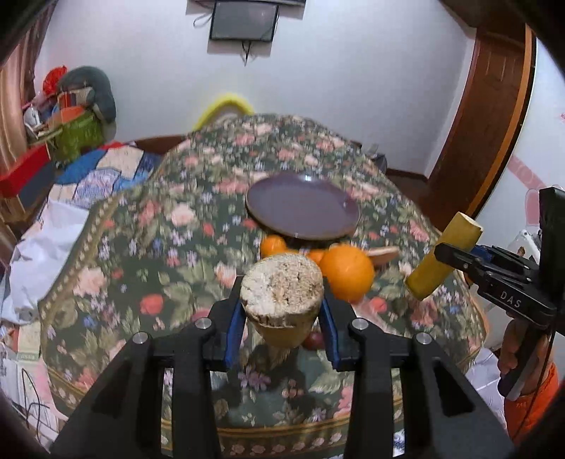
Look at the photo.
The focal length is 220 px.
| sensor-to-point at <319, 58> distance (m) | 1.145 |
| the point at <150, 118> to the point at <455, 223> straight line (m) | 1.696 |
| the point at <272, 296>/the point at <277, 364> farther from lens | point at <277, 364> |
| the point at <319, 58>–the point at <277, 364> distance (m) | 1.640 |
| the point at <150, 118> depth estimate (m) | 1.189 |
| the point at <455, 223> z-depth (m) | 0.157 |
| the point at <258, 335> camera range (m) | 0.190 |
